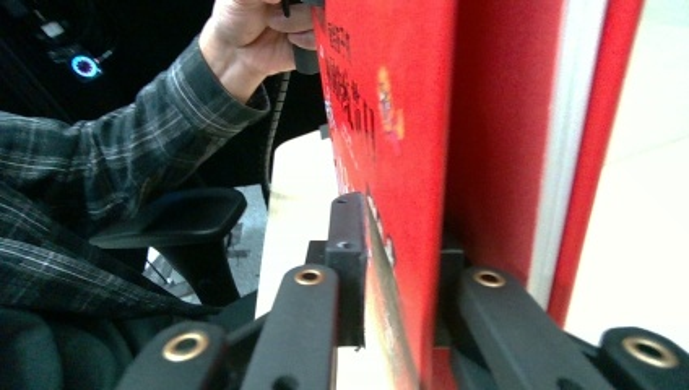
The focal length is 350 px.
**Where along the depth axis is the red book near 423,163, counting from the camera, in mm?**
64

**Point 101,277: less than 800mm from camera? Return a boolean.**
True

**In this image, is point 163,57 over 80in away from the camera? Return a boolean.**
False

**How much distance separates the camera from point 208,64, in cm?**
32.2

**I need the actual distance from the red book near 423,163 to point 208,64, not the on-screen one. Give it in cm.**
31.4

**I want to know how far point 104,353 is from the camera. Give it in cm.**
31.9

